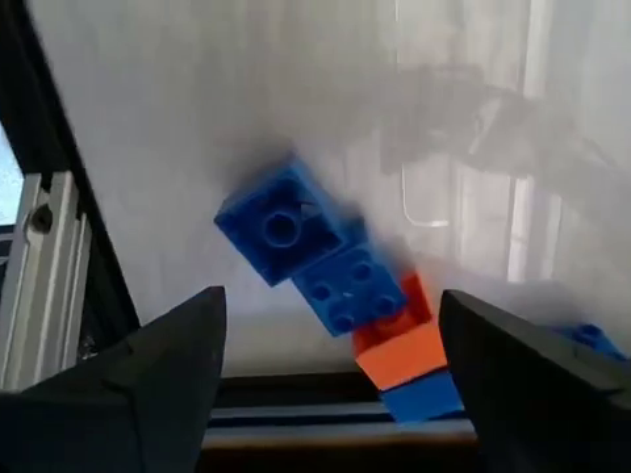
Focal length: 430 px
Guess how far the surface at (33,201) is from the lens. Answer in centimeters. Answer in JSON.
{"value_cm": 14.5}

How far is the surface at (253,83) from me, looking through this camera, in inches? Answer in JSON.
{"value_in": 5.3}

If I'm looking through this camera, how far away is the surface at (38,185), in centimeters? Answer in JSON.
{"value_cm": 14.7}

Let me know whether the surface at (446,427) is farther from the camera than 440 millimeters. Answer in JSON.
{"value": false}

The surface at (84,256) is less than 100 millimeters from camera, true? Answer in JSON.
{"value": false}

